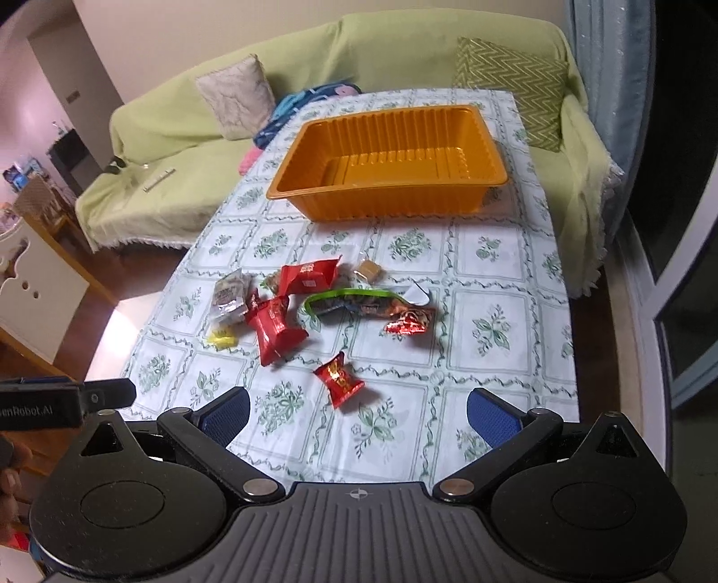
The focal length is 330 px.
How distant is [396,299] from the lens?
0.301 m

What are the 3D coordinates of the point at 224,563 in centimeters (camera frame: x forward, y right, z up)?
(3.6, -2.0, -3.7)

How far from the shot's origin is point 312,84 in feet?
4.129

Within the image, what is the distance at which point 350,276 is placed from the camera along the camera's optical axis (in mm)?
356

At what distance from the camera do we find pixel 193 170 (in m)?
1.471

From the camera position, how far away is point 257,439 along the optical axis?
0.878 ft

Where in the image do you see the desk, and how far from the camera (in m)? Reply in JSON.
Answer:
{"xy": [494, 359], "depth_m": 0.270}

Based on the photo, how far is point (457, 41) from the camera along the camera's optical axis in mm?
928

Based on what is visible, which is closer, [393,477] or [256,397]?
[393,477]

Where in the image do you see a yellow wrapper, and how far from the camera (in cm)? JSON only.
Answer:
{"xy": [222, 339], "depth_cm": 33.5}

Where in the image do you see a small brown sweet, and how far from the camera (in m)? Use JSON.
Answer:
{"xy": [369, 271], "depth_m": 0.342}

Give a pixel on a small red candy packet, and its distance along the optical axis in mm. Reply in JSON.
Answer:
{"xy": [339, 379], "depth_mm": 274}

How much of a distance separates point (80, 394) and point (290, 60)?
5.186 ft

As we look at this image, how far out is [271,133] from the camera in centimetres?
105.7

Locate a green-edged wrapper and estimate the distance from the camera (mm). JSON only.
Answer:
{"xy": [355, 303], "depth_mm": 307}

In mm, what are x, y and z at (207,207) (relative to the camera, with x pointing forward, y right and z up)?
(1298, -649, 442)

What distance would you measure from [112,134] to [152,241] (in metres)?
1.068

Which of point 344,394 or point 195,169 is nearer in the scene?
point 344,394

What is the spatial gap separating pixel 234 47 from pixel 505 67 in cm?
138.5

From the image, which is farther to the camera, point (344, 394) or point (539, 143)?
point (539, 143)

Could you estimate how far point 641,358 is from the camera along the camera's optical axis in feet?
2.789

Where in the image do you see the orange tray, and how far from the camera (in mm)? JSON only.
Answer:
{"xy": [391, 135], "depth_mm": 466}

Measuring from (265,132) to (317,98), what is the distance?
232 mm
